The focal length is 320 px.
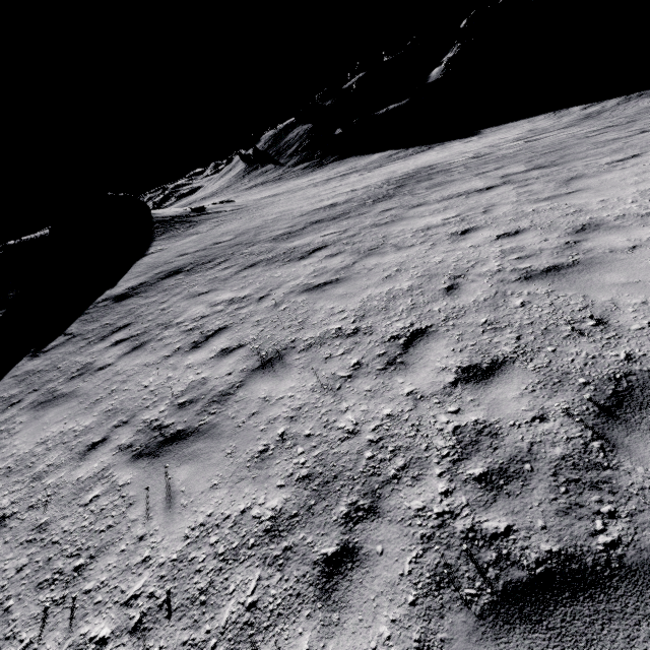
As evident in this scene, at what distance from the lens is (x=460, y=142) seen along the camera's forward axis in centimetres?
3003

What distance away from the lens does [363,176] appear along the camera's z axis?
81.9 feet

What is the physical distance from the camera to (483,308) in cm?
447

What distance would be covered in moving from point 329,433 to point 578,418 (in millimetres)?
2233

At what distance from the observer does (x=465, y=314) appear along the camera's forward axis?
4.48 meters

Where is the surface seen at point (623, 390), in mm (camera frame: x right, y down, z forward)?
(2615, 575, 2852)

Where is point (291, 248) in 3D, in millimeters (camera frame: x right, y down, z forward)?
(-1066, -2476, 10492)

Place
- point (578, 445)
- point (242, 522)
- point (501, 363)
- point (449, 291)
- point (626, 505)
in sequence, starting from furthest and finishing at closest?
point (449, 291), point (501, 363), point (242, 522), point (578, 445), point (626, 505)

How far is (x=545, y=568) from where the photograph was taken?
2027 millimetres

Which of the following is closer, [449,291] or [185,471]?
[185,471]

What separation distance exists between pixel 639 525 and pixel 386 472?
167cm

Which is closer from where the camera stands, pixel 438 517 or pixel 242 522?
pixel 438 517

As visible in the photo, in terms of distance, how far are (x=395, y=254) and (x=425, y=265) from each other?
3.87 feet

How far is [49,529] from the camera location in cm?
362

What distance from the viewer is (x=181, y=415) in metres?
4.64

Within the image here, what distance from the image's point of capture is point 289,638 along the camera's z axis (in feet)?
6.98

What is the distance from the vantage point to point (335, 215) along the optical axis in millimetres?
13133

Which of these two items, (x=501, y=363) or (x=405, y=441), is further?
(x=501, y=363)

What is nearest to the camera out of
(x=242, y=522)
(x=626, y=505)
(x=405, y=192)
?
(x=626, y=505)

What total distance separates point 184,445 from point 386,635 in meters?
3.02

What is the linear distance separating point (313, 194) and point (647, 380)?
21.3 metres

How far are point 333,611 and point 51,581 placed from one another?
9.28ft

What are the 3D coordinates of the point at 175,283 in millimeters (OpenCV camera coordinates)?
(-5178, -1422, 11234)
